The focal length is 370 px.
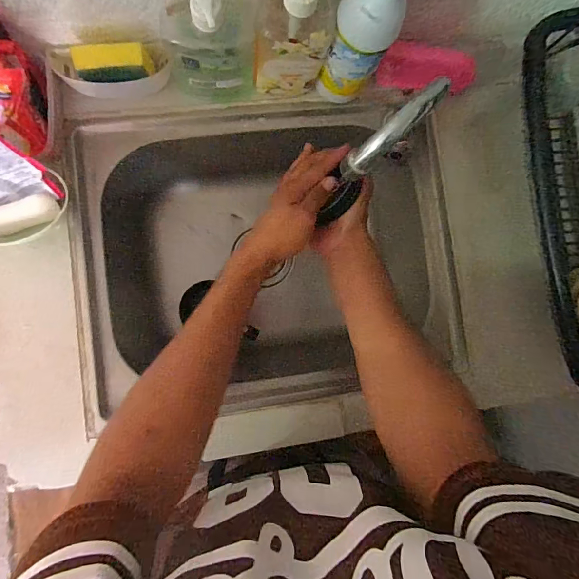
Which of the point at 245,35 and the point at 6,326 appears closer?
the point at 245,35

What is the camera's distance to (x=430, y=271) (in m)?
0.528

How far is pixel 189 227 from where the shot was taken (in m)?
0.657

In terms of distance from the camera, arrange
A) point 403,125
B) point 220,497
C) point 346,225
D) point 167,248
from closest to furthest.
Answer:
point 403,125 → point 220,497 → point 346,225 → point 167,248

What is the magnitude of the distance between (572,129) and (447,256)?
0.727ft

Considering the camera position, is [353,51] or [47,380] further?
[47,380]

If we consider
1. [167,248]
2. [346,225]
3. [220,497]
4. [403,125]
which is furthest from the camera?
[167,248]

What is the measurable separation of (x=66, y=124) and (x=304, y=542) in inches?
20.13

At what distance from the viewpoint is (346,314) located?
0.433 m

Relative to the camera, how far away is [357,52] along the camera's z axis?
0.365m

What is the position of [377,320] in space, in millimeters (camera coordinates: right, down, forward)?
(98, 32, 423)

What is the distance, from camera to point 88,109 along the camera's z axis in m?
0.459

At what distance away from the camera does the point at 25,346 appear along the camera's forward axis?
0.457 meters

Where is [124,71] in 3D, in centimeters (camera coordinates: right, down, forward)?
(-18.5, -24.5, 39.1)

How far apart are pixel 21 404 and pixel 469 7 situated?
74.2 cm

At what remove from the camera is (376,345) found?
42.0 cm

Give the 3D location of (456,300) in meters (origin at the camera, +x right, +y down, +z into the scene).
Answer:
(0.230, 0.012, 0.519)

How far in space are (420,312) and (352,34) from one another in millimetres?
366

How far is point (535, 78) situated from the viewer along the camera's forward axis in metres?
0.418

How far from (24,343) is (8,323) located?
3.0 cm

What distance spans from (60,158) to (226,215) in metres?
0.291

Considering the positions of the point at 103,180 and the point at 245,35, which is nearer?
the point at 245,35

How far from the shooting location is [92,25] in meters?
0.376
